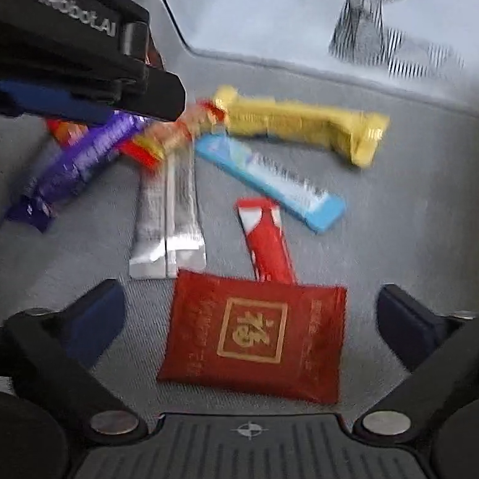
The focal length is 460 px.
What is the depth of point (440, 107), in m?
0.35
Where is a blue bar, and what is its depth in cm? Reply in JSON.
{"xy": [271, 177], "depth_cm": 29.1}
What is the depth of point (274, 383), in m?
0.19
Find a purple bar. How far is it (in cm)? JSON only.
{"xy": [83, 162], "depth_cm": 28.4}
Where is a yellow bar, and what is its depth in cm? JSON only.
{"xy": [299, 128], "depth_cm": 29.9}
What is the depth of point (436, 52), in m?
0.40
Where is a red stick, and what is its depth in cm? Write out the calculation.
Location: (266, 239)
Endpoints: (247, 246), (284, 237)
Span in pixels = √((284 − 247)² + (246 − 237)²) = 38 px
Physical span ≈ 2.1 cm
Distance = focal length × physical span / span in pixels = 460 × 2.1 / 38 = 25.4 cm
